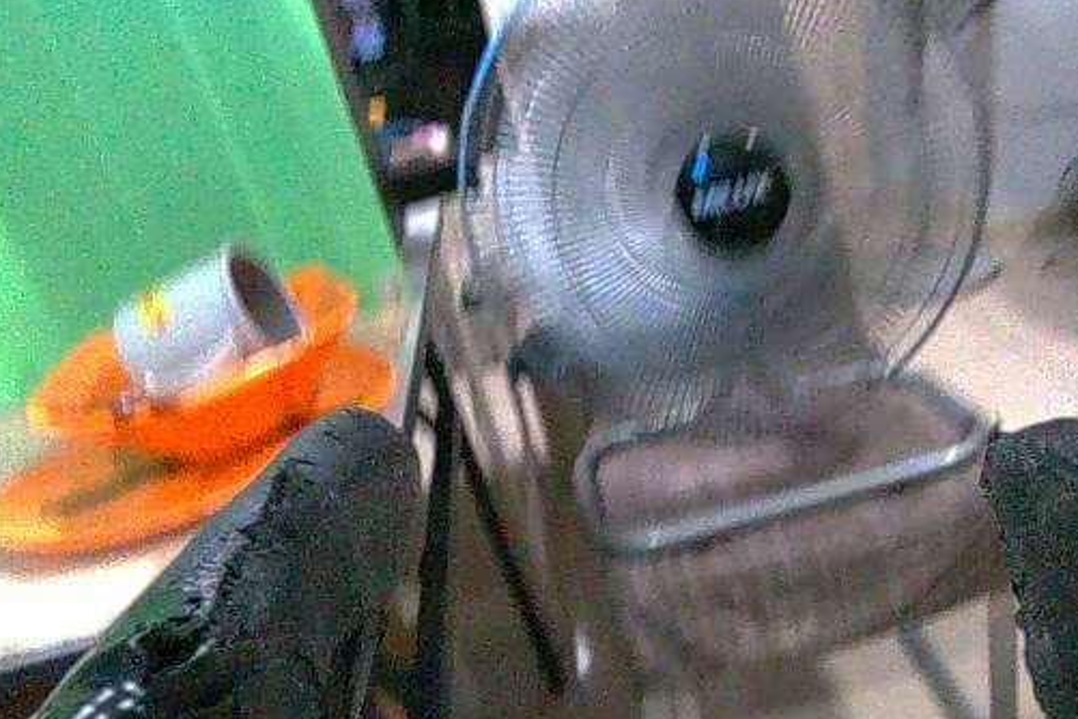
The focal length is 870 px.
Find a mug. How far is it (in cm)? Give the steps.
Location: (218, 311)
Edges: (121, 361), (279, 282)
Span in the image = sqrt((279 - 121)^2 + (361 - 282)^2) = 177 px
True span: about 10.0 cm
Depth = focal length * true span / span in the image = 870 * 10.0 / 177 = 49.2 cm
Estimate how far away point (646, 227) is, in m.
0.72
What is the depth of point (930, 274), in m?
0.74
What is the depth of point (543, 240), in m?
0.73
